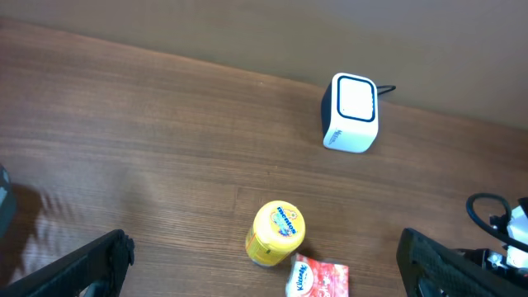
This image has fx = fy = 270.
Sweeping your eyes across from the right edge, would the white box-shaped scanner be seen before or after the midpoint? Before.
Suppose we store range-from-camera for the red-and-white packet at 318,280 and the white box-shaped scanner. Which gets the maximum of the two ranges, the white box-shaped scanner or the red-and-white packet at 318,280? The white box-shaped scanner.
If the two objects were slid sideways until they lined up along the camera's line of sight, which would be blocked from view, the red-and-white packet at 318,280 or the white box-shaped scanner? The white box-shaped scanner.
